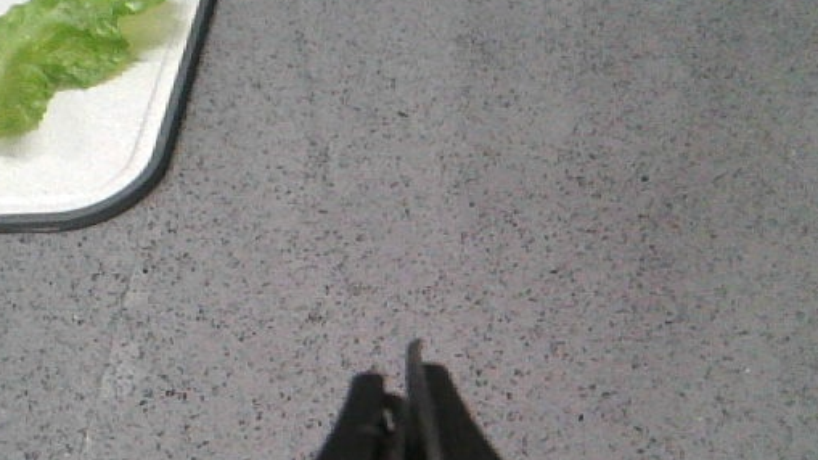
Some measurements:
In the tool frame, the lettuce is offset from the fingertips by 18.7 centimeters to the left, 0.6 centimeters up and 34.7 centimeters forward.
